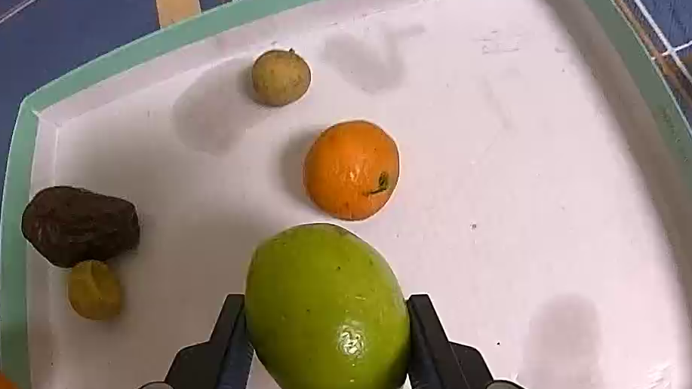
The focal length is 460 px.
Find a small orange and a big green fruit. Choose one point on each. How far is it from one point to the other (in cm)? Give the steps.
Small orange: at (352, 165), depth ≈ 15.0 cm
Big green fruit: at (327, 318), depth ≈ 9.5 cm
Difference across the image ≈ 3.6 cm
Depth difference = 15.0 - 9.5 = 5.5 cm
Total distance = sqrt(difference across the image^2 + depth difference^2) = sqrt(3.6^2 + 5.5^2) = 6.6 cm
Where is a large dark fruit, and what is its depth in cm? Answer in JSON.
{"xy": [71, 227], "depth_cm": 17.4}
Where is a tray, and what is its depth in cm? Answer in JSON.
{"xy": [558, 216], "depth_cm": 15.8}
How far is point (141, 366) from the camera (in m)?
0.171
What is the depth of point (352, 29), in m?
0.208
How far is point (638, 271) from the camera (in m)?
0.142
